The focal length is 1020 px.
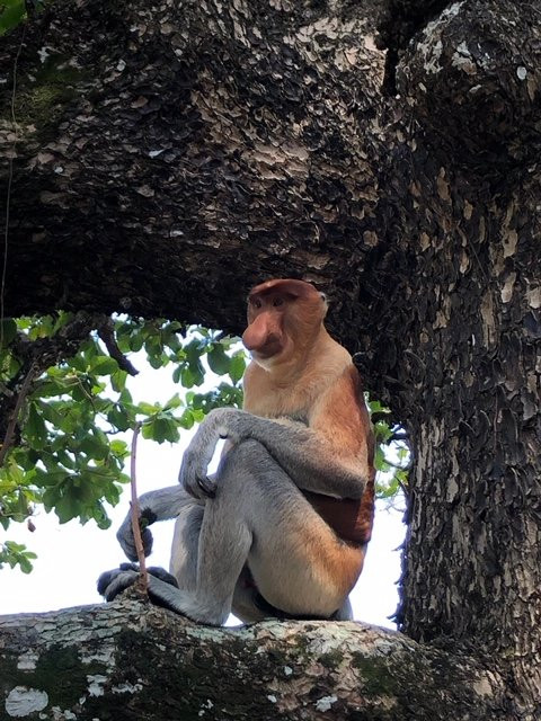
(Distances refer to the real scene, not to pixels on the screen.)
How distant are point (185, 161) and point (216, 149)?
12 cm

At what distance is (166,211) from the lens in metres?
3.50

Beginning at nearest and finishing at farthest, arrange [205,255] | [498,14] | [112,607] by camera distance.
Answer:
[112,607]
[498,14]
[205,255]

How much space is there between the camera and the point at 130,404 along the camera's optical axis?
5.69 meters

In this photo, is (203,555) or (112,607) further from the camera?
(203,555)

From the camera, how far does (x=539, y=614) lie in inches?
106

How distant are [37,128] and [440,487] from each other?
69.4 inches

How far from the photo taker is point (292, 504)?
11.0 feet

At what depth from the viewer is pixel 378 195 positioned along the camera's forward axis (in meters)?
3.55

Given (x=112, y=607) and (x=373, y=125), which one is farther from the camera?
(x=373, y=125)

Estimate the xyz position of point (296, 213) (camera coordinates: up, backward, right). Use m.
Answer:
(0.51, -3.55, 0.09)

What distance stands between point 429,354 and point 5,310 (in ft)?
5.17

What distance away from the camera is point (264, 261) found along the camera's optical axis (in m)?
3.62

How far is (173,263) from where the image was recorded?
11.8 ft

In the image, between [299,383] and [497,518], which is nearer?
[497,518]

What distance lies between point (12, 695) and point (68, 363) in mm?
3566

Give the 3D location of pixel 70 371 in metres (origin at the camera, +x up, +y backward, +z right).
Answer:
(-0.06, -5.77, -1.13)

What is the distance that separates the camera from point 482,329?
312 centimetres

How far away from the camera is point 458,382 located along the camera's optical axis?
3117mm

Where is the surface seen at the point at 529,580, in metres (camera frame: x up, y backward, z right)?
(-0.58, -2.72, 0.69)

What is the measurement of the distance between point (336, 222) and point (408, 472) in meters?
0.91

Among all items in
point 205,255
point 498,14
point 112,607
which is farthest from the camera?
point 205,255

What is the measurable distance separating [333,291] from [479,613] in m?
1.37
